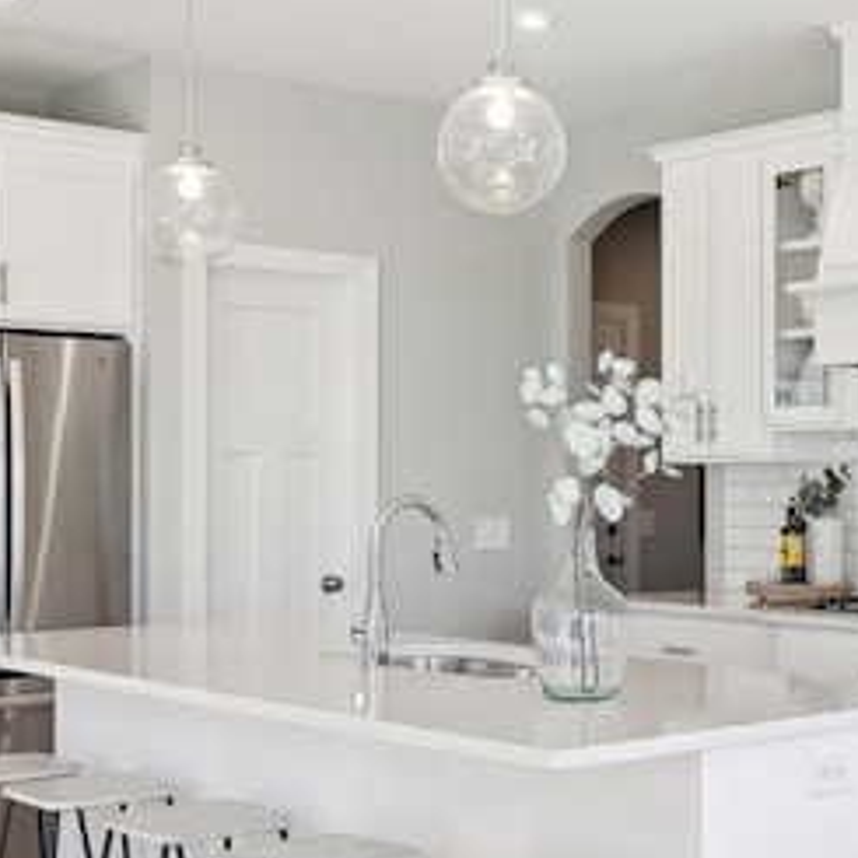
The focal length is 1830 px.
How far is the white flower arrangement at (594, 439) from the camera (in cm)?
313.3
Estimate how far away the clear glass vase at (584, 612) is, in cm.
319.7
